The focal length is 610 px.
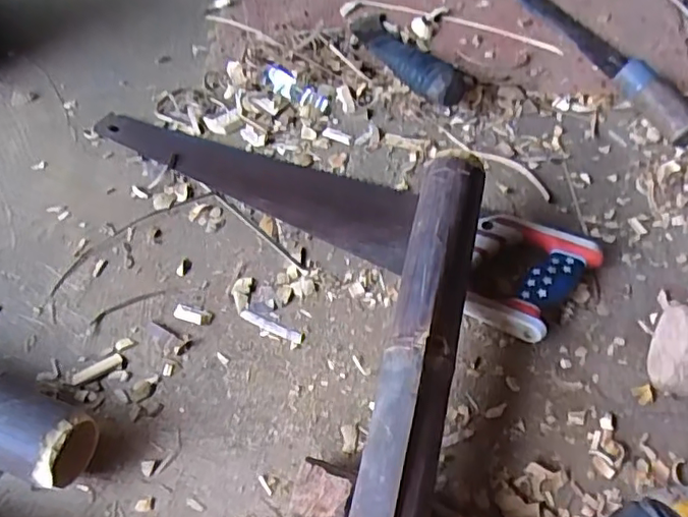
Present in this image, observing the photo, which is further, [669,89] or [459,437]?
[669,89]

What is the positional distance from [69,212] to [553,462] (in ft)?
1.62

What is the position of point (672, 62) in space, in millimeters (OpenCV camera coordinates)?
(375, -224, 693)

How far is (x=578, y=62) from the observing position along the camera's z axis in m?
0.71

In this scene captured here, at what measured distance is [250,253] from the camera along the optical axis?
57.4 centimetres

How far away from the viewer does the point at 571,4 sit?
29.73 inches

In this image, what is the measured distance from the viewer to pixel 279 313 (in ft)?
1.78

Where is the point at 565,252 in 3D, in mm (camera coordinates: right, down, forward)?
(199, -5, 544)

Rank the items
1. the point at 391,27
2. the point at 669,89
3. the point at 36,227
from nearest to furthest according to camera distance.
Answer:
the point at 36,227, the point at 669,89, the point at 391,27

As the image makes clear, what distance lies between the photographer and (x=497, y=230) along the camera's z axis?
0.56 meters

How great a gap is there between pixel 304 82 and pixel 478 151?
0.683 ft

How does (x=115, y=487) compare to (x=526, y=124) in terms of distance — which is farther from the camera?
(x=526, y=124)

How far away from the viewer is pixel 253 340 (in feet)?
1.74

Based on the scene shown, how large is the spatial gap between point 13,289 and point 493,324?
0.43 metres

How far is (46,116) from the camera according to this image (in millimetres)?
663

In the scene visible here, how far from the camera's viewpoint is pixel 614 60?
0.69 meters

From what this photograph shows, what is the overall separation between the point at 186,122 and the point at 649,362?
50.7 centimetres

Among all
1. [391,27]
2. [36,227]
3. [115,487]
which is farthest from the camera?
[391,27]

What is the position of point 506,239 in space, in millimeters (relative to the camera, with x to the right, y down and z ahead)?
(150, -17, 559)

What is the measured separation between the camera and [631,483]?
465 millimetres

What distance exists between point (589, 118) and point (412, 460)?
0.45m

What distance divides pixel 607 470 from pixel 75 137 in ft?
1.97
